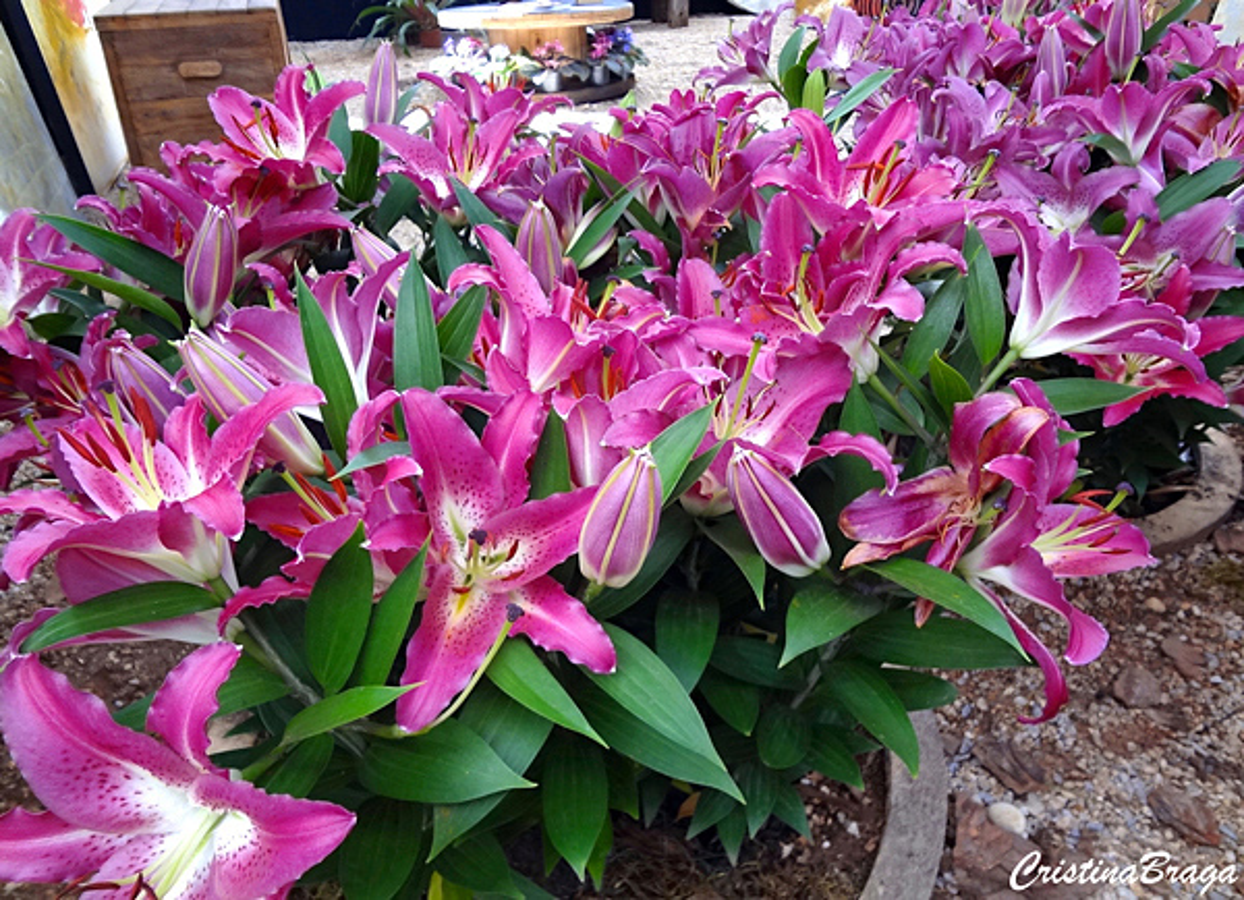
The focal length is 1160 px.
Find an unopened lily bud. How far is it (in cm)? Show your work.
Pixel: (243, 392)
Edges: (183, 341), (322, 471)
Apparent size = sqrt((322 - 183)^2 + (471 - 341)^2) = 190 px
True size: about 10.4 cm
Depth = focal length * true size / apparent size = 1160 * 10.4 / 190 = 63.5 cm
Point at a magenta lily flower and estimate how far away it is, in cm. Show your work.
Pixel: (490, 556)
Edges: (436, 718), (511, 399)
Apparent size = sqrt((511 - 436)^2 + (718 - 399)^2) = 328 px
True size: about 17.1 cm
Depth = focal length * true size / apparent size = 1160 * 17.1 / 328 = 60.5 cm
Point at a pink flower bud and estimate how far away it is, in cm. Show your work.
Pixel: (623, 521)
Edges: (600, 583), (647, 451)
Apparent size = sqrt((647 - 600)^2 + (583 - 451)^2) = 140 px
True size: about 7.1 cm
Depth = focal length * true size / apparent size = 1160 * 7.1 / 140 = 58.8 cm
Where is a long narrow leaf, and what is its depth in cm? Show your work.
Pixel: (121, 612)
Edges: (23, 641), (210, 592)
Apparent size = sqrt((210 - 23)^2 + (641 - 592)^2) = 193 px
True size: about 9.8 cm
Depth = focal length * true size / apparent size = 1160 * 9.8 / 193 = 58.9 cm
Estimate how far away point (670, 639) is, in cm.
71.8
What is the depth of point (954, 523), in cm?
65.3
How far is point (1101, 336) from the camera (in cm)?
76.9
